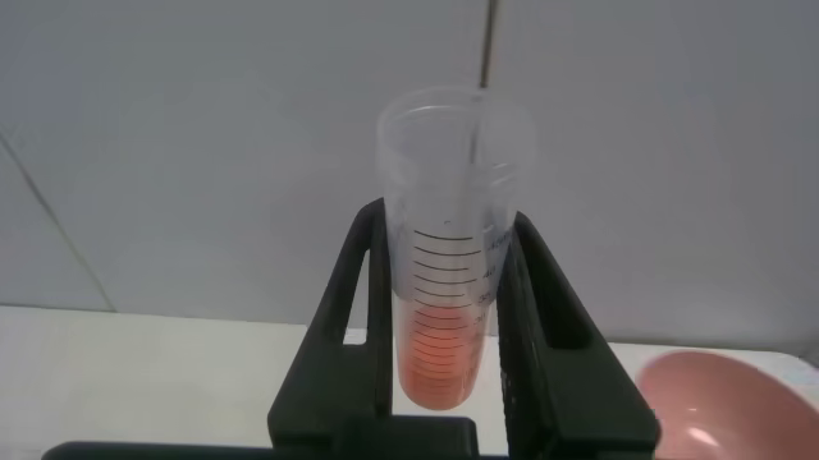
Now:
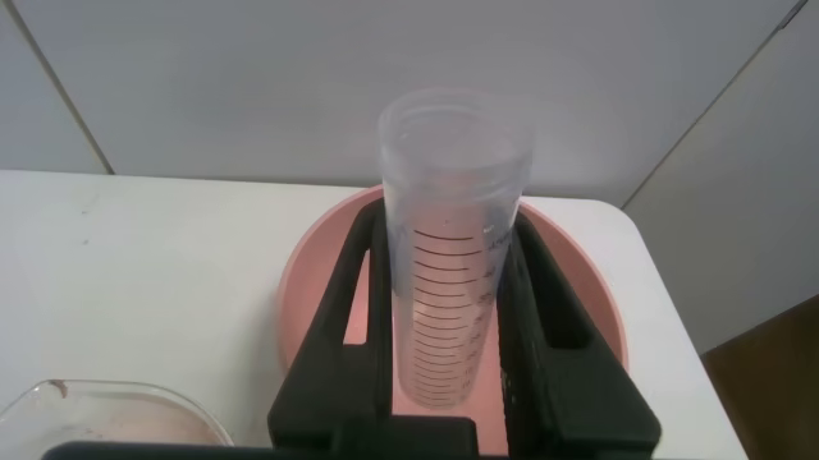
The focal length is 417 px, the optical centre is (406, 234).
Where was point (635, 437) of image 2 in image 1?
on the gripper
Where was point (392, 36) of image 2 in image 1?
[651, 267]
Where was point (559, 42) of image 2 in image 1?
[754, 266]
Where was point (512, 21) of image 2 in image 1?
[725, 258]
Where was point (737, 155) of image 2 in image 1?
out of view
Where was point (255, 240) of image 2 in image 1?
hidden
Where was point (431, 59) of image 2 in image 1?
[672, 276]
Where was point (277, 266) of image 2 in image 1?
hidden
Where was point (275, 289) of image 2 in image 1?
hidden
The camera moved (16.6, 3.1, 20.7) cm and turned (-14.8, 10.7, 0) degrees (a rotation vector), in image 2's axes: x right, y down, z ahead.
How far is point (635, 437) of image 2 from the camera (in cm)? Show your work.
Match in image 1: it moves with the camera, so can't triangulate
Estimated depth ≈ 6.1 cm
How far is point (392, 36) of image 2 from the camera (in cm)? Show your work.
Match in image 1: (651, 267)
Lens distortion: small
With the camera's turn undone = (651, 267) rotated by (14.8, -10.7, 0) degrees = (558, 160)
Parallax in x = 558 - 392 = 166 px
Pixels from centre = 558 - 406 = 152 px
Depth = (focal length * move right - pixels from centre * move ahead) / parallax = (417 * 16.6 - 152 * 20.7) / 166 = (6922.2 - 3146.4) / 166 = 3775.8 / 166 = 22.7 cm
